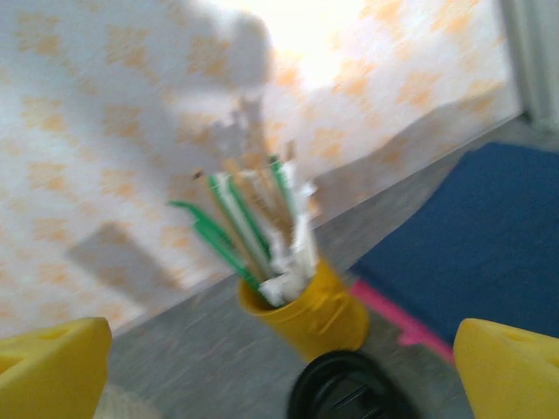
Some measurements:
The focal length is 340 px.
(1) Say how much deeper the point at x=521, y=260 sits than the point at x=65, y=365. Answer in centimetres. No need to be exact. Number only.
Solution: 19
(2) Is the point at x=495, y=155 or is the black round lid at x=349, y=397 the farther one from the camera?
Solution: point at x=495, y=155
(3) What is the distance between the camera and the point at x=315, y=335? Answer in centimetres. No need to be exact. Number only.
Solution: 32
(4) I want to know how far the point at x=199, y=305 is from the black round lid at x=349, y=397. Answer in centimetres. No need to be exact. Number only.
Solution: 35
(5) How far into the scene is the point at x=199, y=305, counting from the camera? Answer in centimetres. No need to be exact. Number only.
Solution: 56
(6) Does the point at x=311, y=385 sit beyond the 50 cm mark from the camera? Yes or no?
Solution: no
